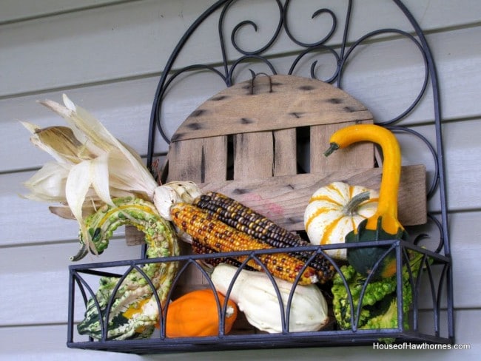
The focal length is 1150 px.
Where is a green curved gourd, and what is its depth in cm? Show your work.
Pixel: (134, 286)
Edges: (122, 338), (140, 199)
Size in the image = √((140 - 122)² + (338 - 199)²) = 140 px
Real size ≈ 18.0 cm
Distance from the camera = focal length · real size / size in the image = 1150 · 18.0 / 140 = 147.9 cm
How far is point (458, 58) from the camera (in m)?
1.502
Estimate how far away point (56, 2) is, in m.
1.746
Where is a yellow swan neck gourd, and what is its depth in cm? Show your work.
Pixel: (387, 170)
Edges: (361, 124), (398, 231)
Size in the image = √((398 - 361)² + (231 - 124)²) = 113 px
Real size ≈ 13.7 cm
Distance from the camera = focal length · real size / size in the image = 1150 · 13.7 / 113 = 139.4 cm
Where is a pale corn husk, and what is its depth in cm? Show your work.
Pixel: (92, 169)
Edges: (23, 124), (190, 201)
Size in the image = √((190 - 23)² + (201 - 124)²) = 184 px
Real size ≈ 23.8 cm
Distance from the camera = focal length · real size / size in the image = 1150 · 23.8 / 184 = 148.8 cm
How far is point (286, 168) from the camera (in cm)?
150.5
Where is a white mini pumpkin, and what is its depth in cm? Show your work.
Pixel: (337, 214)
Edges: (309, 240), (366, 188)
Size in the image = √((366 - 309)² + (240 - 188)²) = 77 px
Real size ≈ 9.4 cm
Distance from the camera = focal length · real size / size in the image = 1150 · 9.4 / 77 = 140.4 cm
